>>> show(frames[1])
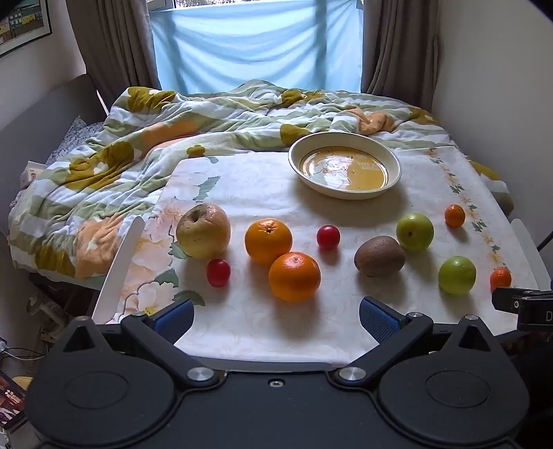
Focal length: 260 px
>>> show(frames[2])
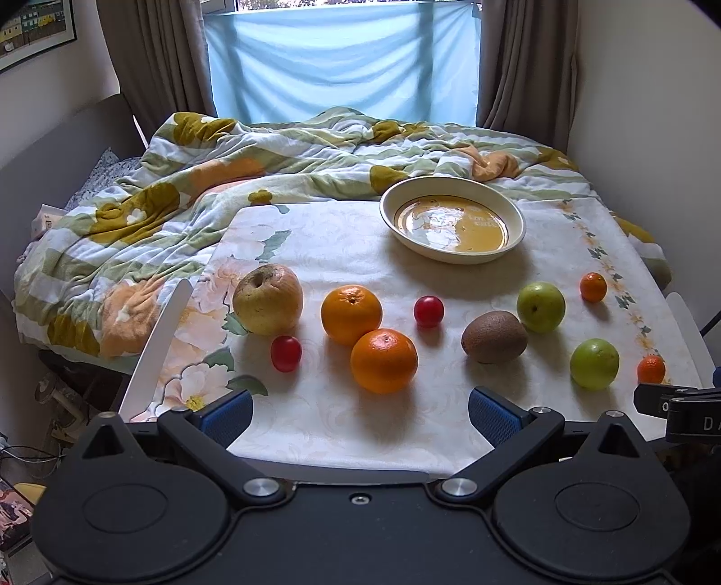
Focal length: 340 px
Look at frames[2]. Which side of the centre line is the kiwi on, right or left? right
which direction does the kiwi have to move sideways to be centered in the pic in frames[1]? left
